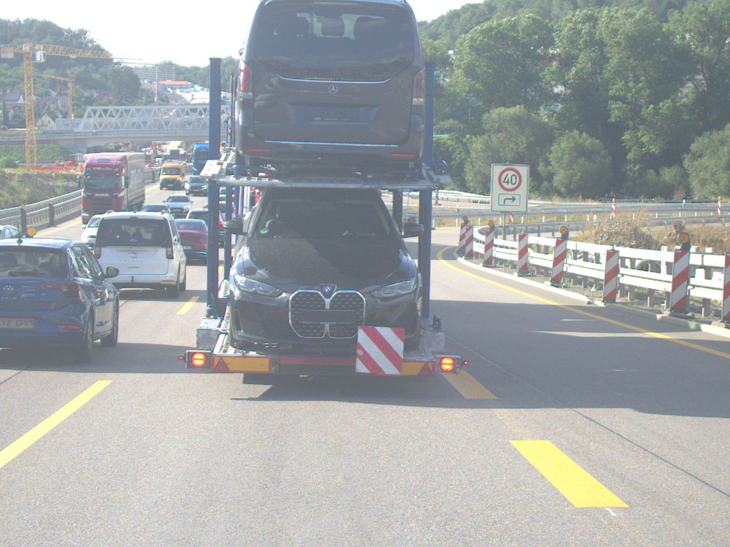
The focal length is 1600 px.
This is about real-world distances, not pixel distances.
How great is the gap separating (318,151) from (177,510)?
263 inches

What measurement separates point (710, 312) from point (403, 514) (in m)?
22.0

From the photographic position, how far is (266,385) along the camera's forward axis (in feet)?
51.3

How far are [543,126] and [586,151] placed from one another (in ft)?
5.44

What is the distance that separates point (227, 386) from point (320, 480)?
6149mm

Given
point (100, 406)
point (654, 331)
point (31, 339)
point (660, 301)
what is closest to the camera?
point (100, 406)

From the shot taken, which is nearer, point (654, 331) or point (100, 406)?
point (100, 406)

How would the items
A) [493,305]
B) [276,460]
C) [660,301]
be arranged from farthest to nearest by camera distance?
[660,301] → [493,305] → [276,460]

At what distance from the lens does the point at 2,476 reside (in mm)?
10056

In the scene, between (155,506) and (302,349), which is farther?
(302,349)

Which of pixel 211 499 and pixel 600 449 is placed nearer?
pixel 211 499

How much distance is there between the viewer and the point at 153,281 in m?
32.6

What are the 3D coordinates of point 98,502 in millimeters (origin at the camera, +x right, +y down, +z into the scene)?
(-1538, 1308, 9184)

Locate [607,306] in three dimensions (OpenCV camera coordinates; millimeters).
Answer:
(4857, 654, 31985)

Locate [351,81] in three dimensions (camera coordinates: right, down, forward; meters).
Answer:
(-0.13, -1.79, 14.96)

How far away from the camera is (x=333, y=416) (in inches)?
533

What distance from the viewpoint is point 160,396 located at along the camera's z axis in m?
14.9

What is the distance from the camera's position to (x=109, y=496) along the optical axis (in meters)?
9.43

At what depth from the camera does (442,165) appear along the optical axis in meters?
18.0

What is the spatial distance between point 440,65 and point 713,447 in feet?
24.1

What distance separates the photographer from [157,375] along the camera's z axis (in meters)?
16.9

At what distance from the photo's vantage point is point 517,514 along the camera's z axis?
885cm

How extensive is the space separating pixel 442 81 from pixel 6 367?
5800 millimetres
